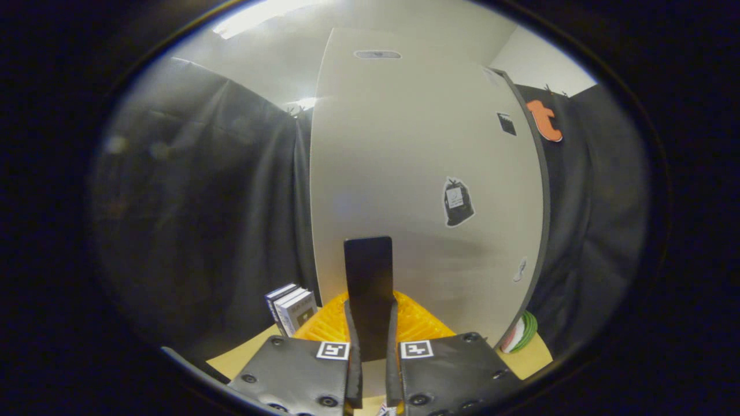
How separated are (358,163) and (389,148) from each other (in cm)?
3.3

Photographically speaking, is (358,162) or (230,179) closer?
(358,162)

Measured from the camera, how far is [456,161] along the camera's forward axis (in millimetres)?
169

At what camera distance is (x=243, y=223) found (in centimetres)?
67.5

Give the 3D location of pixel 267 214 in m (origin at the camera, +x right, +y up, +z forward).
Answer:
(-0.514, 0.005, 0.809)

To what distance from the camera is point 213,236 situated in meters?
0.533

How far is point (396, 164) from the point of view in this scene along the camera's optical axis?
0.534ft

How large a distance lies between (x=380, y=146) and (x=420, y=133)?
44mm

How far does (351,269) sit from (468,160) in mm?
161

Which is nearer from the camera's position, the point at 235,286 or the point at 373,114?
the point at 373,114

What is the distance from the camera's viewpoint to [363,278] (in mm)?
129

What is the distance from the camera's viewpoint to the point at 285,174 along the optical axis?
0.933 metres

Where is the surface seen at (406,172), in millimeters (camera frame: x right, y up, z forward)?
(28, 44, 164)

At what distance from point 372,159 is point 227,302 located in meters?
0.852

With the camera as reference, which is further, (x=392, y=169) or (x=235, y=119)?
(x=235, y=119)

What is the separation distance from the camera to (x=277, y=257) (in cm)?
83.1

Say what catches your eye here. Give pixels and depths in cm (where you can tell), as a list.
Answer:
- tan floor [243, 355]
- white shoe cabinet door [405, 144]: 16.4 cm

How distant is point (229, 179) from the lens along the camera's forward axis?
2.020 feet
